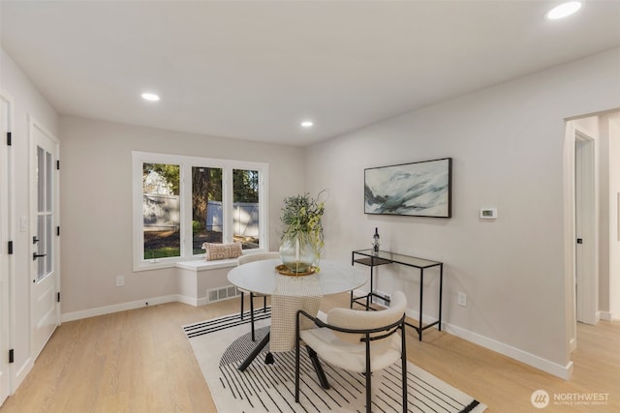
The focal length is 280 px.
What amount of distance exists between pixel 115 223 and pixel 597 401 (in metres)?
4.90

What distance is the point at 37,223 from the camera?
8.18ft

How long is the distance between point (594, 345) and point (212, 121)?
4662 millimetres

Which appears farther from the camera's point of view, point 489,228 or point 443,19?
point 489,228

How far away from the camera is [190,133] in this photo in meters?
4.10

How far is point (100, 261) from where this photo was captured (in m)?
3.49

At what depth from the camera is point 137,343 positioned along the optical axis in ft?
8.94

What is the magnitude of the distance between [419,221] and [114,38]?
3.11 metres

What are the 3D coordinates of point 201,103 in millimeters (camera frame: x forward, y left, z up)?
(2922, 1135, 1089)

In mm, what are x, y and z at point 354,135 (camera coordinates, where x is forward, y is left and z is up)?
(4062, -644, 1033)

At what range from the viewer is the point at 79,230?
11.0ft

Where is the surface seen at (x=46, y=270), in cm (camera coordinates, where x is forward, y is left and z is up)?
(281, 266, -65)

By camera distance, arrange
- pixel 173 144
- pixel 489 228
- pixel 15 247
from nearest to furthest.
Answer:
pixel 15 247, pixel 489 228, pixel 173 144

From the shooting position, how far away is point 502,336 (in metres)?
2.49

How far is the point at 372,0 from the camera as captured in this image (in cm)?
147

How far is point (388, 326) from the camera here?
5.24 feet

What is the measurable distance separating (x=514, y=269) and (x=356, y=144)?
7.99 ft

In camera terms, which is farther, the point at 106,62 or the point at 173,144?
the point at 173,144

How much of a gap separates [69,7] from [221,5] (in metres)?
0.83

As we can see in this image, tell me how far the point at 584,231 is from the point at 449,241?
5.31ft

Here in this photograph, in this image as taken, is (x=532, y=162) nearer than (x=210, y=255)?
Yes

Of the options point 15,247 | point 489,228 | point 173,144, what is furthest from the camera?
point 173,144

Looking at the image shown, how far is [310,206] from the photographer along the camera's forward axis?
484cm
